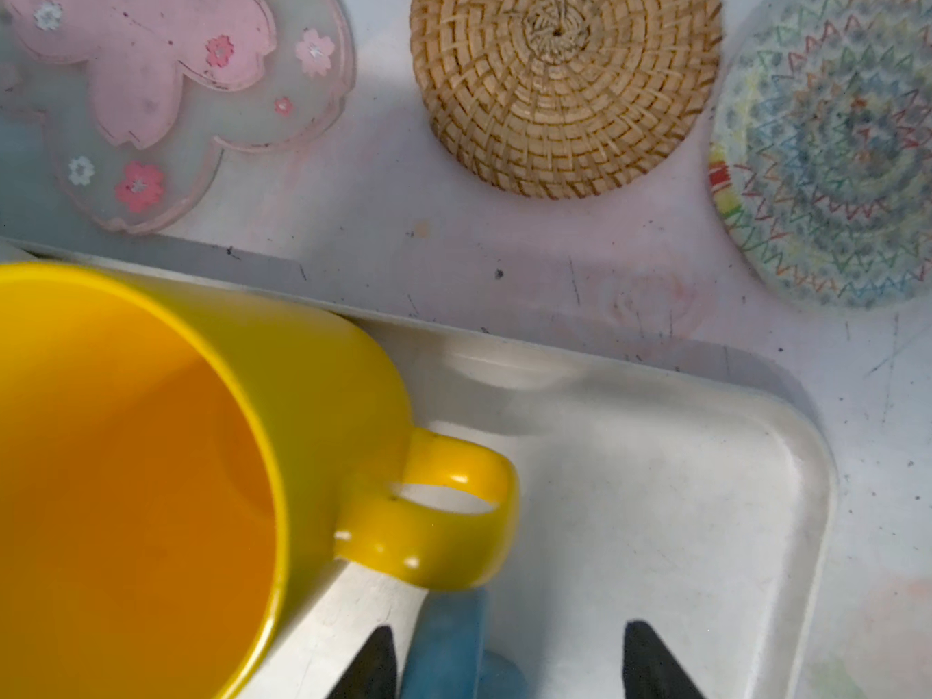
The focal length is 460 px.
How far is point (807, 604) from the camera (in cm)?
16.6
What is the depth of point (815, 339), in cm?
17.0
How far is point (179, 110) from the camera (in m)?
0.17
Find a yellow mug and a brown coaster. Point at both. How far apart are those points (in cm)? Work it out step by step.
Yellow mug: at (92, 640), depth: about 9.5 cm
Brown coaster: at (566, 49), depth: about 16.5 cm
Gap across the image: about 19.3 cm
Depth gap = 16.5 - 9.5 = 7.0 cm
Total distance = sqrt(gap across the image^2 + depth gap^2) = sqrt(19.3^2 + 7.0^2) = 20.5 cm
